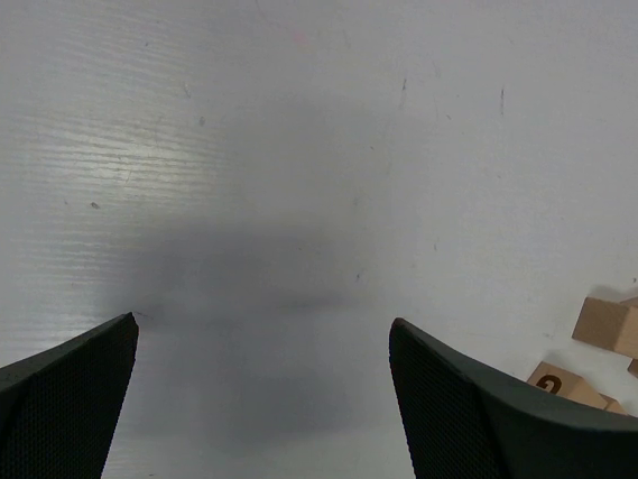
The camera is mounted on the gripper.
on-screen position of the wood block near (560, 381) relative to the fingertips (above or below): below
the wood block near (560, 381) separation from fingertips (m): 0.22
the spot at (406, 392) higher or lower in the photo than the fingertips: lower
